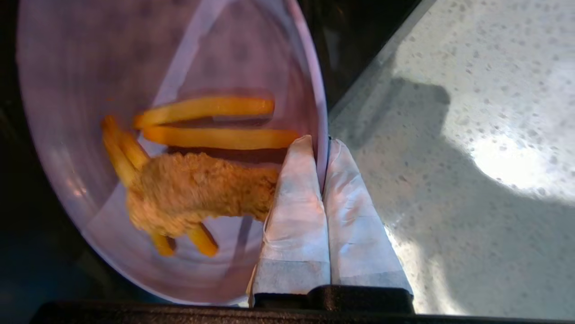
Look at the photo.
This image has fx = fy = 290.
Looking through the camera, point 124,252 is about 7.1 in away.
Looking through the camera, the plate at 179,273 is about 6.8 in away.
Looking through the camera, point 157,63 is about 6.7 in away.
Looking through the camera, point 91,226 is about 7.2 in away.
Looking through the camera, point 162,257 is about 7.0 in away.
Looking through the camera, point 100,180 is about 7.4 in away.
